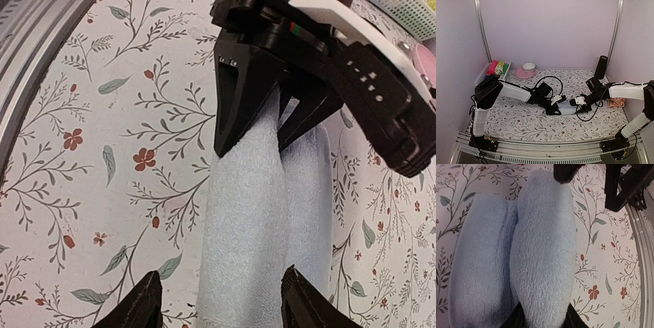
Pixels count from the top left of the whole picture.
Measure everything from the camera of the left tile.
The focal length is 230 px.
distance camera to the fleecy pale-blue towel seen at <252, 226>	12.7 centimetres
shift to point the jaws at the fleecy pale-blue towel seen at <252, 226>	1.8 centimetres right, then 0.1 centimetres up
